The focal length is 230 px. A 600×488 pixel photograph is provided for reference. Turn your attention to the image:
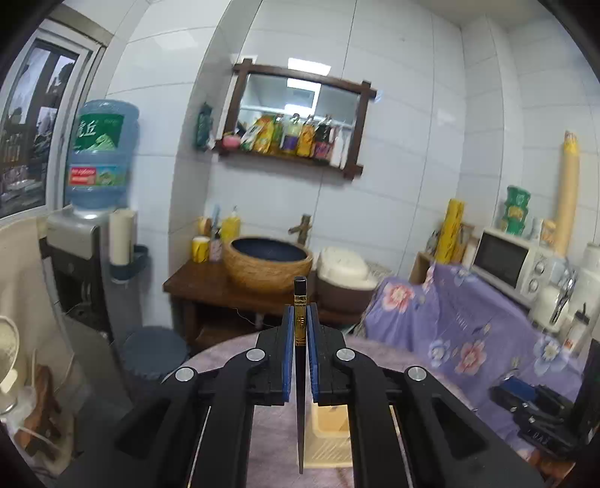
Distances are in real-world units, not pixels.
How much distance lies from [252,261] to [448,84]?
5.439ft

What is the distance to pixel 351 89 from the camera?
978 mm

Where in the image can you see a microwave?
[506, 259]

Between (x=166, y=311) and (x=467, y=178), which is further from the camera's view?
(x=467, y=178)

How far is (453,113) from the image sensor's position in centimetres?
106.0

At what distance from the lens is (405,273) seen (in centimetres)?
135.4

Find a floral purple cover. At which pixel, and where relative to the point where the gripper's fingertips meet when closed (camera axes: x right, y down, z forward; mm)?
[469, 330], offset (722, 303, 616)

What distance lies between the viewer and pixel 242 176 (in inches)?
44.33

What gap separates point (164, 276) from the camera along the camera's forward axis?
0.831 metres

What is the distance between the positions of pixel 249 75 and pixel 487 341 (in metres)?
1.677

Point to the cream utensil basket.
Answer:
[327, 432]

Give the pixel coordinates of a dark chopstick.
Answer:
(299,394)

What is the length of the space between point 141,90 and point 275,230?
0.982 metres

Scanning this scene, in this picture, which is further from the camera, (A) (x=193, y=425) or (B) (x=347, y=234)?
(B) (x=347, y=234)

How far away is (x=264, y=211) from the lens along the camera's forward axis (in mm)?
1187

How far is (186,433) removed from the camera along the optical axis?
0.041 m

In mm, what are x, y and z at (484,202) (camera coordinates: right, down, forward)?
(1031, -278, 961)

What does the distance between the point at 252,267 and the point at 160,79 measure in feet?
2.841

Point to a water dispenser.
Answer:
[99,210]

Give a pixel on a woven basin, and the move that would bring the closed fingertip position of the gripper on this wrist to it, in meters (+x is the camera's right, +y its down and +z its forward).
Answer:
(268, 263), offset (-0.114, 0.006, 0.687)

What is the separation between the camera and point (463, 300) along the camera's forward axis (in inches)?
33.61

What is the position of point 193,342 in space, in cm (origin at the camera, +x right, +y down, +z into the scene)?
(-46.6, 39.7, 87.2)

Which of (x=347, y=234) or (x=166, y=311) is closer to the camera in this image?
(x=166, y=311)
